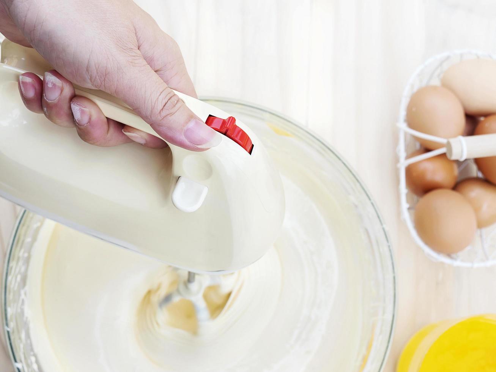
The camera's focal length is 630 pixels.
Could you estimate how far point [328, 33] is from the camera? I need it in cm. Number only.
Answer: 58.8
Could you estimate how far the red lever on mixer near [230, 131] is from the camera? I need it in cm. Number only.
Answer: 32.8
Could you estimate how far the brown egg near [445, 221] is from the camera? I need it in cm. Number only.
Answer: 49.7
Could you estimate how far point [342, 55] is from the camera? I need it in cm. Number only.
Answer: 58.5
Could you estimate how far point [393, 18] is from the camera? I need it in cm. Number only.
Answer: 60.0
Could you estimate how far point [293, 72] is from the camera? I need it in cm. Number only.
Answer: 57.4
